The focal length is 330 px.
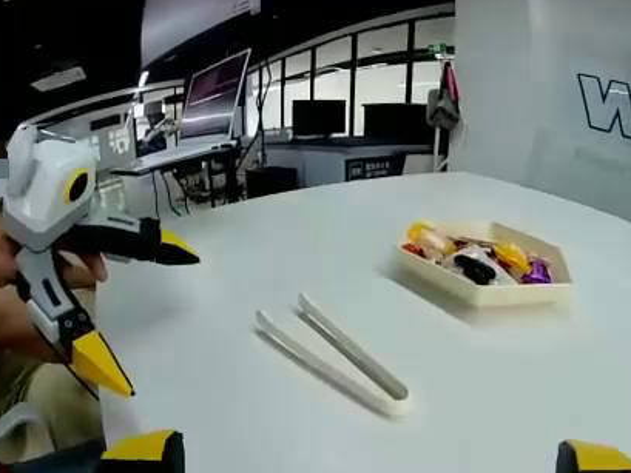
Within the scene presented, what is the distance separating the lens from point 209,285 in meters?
0.350

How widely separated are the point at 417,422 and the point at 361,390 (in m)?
0.042

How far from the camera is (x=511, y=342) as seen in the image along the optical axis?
0.730 feet

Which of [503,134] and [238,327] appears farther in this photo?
[503,134]

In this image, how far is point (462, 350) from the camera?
22.1cm

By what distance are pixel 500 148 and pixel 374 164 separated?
3.454 feet

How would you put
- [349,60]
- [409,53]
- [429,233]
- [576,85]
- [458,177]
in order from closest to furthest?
[429,233] < [458,177] < [576,85] < [409,53] < [349,60]

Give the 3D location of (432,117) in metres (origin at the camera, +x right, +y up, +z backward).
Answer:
(0.927, 1.030, -2.476)

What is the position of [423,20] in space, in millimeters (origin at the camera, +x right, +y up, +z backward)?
(1123, 2676, -3134)

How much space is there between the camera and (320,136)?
2.984 metres

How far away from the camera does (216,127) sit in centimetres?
78.2

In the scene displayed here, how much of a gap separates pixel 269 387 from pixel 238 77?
0.741m

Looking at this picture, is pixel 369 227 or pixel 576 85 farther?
pixel 576 85

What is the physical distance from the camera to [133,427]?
165 mm

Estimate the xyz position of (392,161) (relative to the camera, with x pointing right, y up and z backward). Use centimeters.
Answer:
(59.2, 61.5, -249.6)

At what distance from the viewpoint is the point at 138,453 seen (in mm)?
76

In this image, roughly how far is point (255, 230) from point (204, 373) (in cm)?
32.8

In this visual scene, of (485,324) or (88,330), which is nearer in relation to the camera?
(88,330)

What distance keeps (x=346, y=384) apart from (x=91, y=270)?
0.794ft

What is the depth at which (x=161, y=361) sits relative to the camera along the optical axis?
0.231 meters

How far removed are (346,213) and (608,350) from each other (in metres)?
0.474

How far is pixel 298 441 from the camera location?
0.158 metres

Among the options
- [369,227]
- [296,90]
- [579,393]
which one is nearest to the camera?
[579,393]
